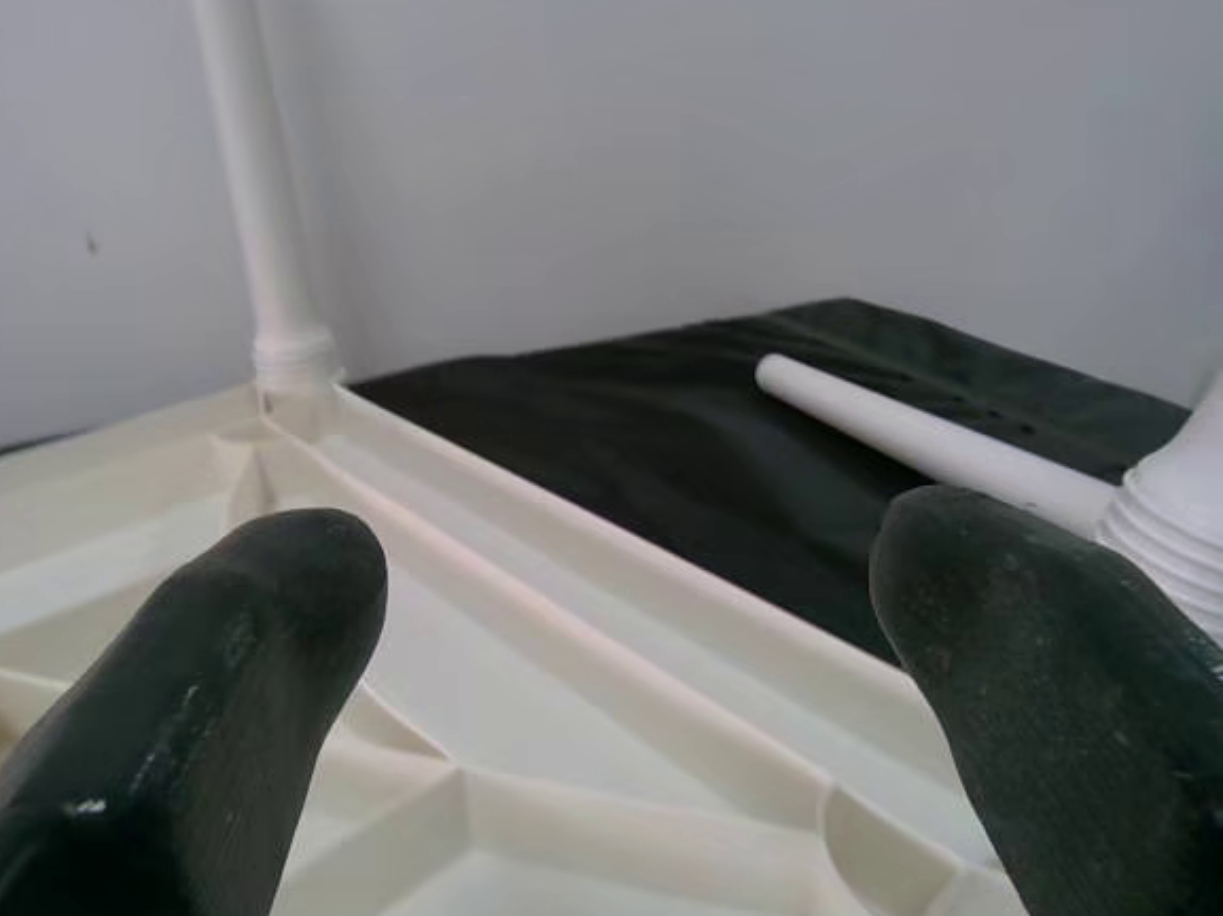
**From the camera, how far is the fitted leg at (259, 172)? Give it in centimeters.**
47.2 centimeters.

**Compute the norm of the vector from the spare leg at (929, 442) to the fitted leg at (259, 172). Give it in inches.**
15.2 inches.

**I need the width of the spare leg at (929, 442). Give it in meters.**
0.030 meters.

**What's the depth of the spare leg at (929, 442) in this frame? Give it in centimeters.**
44.2 centimeters.

